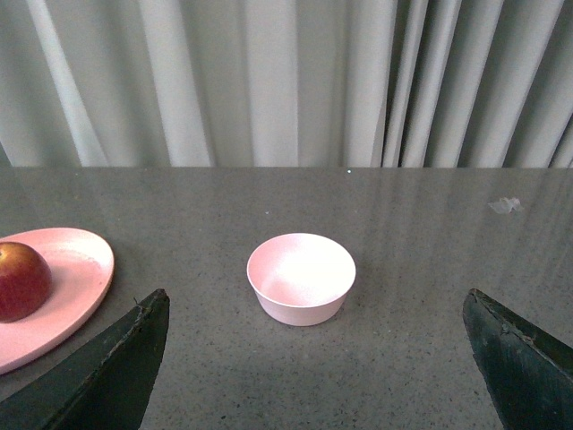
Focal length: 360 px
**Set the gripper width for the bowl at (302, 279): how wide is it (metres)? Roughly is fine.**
0.12 m

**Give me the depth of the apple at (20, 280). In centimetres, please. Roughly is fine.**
37 cm

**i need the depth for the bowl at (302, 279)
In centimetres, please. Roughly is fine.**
45 cm

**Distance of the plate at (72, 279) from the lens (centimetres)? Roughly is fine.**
44 cm

